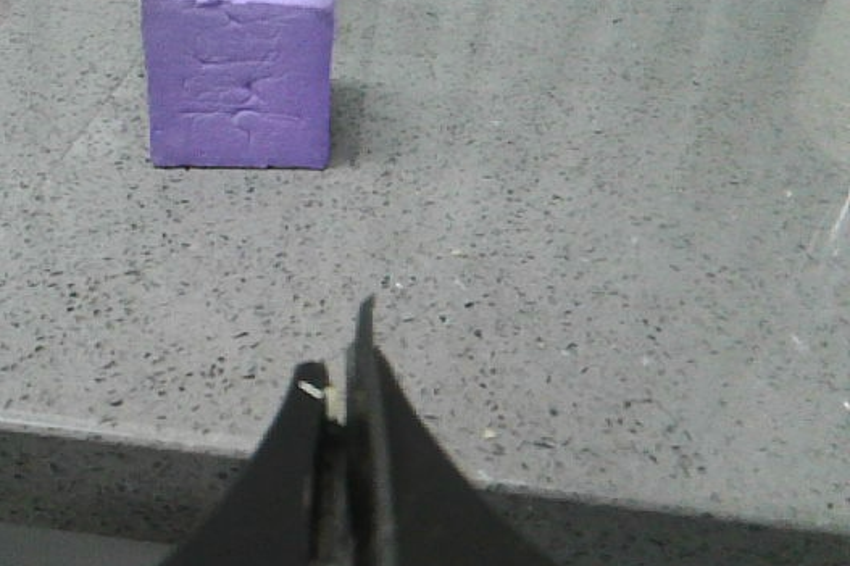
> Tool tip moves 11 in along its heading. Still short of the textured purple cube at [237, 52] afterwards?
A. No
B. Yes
A. No
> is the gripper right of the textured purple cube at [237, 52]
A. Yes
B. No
A. Yes
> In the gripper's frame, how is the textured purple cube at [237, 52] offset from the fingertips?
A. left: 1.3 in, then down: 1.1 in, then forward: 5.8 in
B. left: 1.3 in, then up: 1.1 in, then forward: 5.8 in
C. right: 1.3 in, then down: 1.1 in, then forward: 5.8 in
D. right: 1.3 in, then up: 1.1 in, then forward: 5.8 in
B. left: 1.3 in, then up: 1.1 in, then forward: 5.8 in
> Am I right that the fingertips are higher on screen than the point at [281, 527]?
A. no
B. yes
B. yes
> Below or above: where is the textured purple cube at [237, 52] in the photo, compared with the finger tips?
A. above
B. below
A. above
